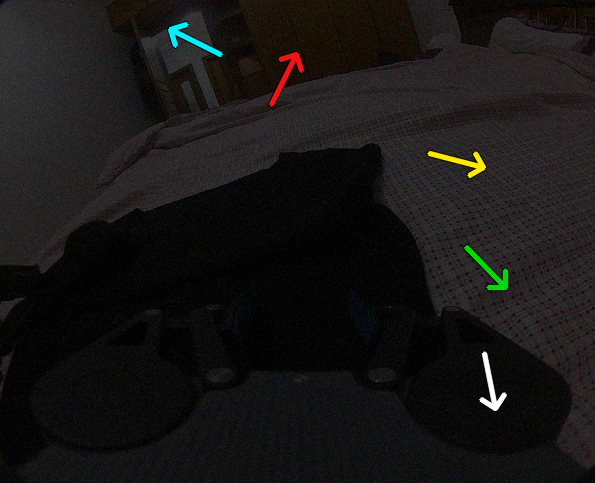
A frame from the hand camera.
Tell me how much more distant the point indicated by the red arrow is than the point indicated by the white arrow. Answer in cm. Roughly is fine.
223cm.
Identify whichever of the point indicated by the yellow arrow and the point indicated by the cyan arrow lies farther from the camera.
The point indicated by the cyan arrow.
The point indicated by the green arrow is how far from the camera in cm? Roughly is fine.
11cm.
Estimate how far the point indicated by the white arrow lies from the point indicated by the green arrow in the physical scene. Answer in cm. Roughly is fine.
10cm.
